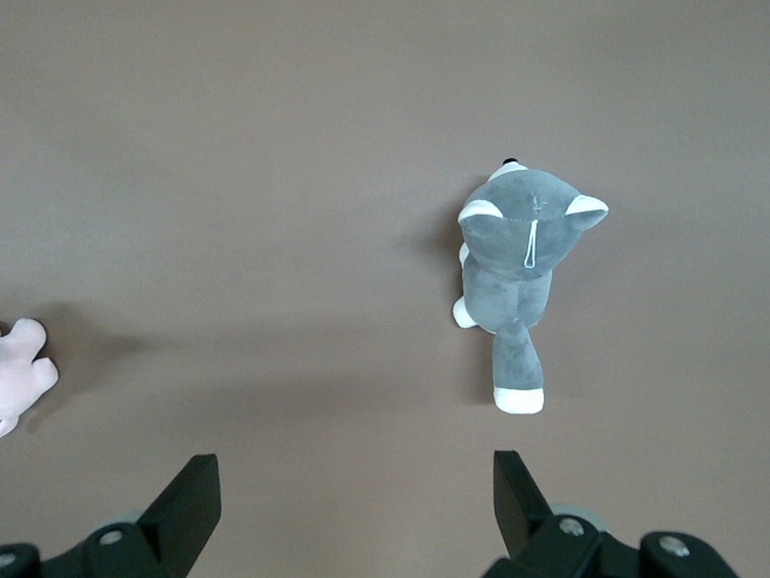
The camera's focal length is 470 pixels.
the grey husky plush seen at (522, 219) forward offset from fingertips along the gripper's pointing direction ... 27.8 cm.
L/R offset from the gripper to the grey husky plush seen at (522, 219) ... 13.8 cm right.
